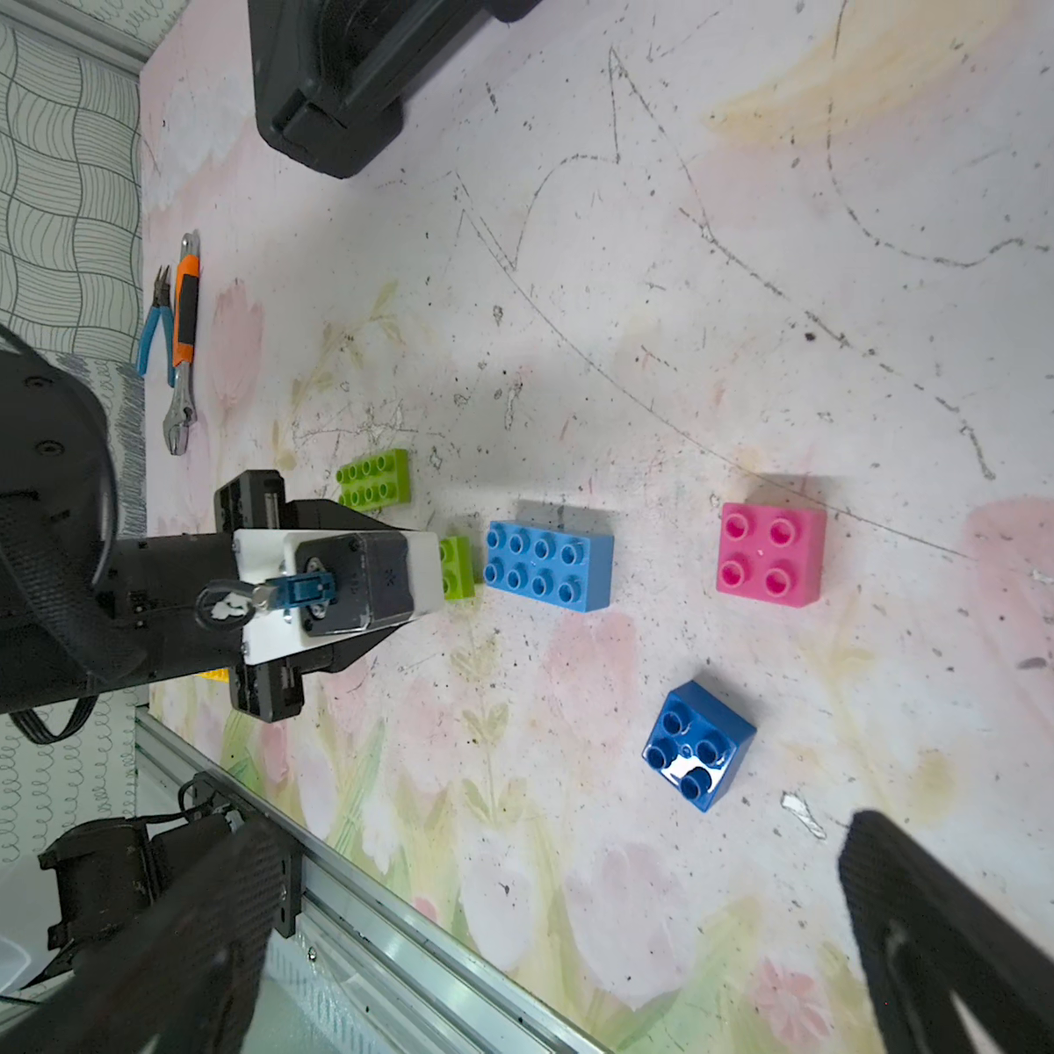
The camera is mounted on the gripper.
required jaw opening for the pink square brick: 3 centimeters
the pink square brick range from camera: 21 centimeters
